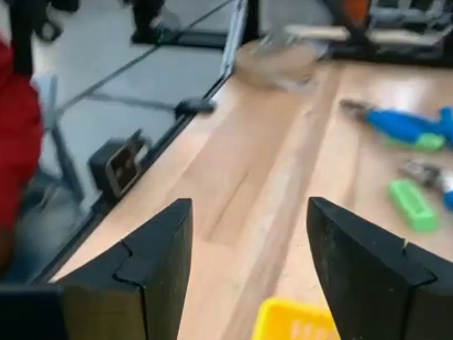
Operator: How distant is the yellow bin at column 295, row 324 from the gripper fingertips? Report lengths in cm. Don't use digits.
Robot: fourteen centimetres
